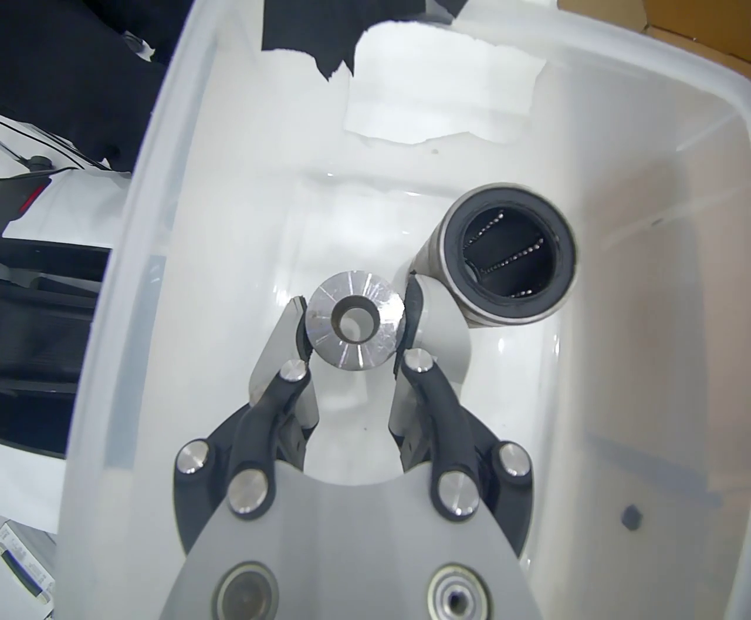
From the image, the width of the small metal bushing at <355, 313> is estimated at 38 mm.
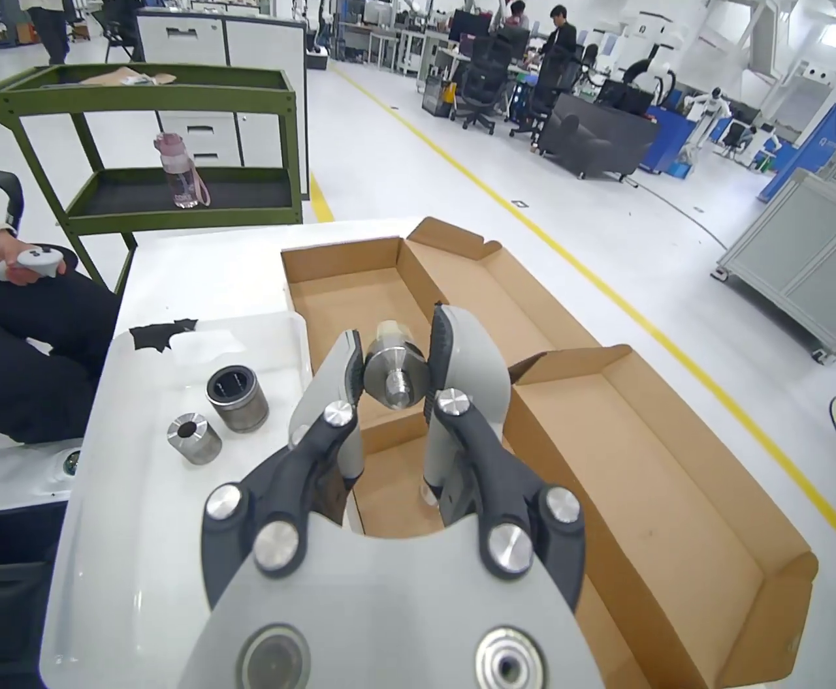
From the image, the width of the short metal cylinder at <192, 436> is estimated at 39 mm.
